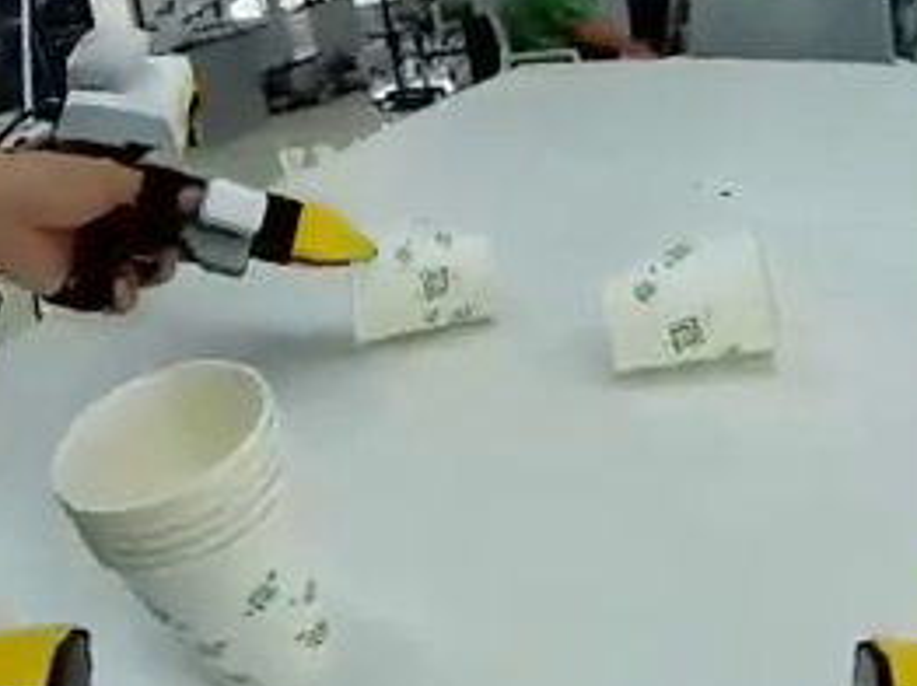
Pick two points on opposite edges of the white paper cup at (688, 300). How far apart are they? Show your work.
Real size ≈ 5.7 cm
Edges: (681, 242), (696, 360)
Size in pixels = √((696 − 681)² + (360 − 242)²) = 119 px
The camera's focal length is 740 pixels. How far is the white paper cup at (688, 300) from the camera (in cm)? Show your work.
Distance = focal length × real size / size in pixels = 740 × 5.7 / 119 = 35.4 cm
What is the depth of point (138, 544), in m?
0.176
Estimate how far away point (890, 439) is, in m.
0.285
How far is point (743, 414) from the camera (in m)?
0.324
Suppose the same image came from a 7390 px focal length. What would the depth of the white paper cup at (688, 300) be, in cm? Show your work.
Distance = focal length × real size / size in pixels = 7390 × 5.7 / 119 = 354.0 cm
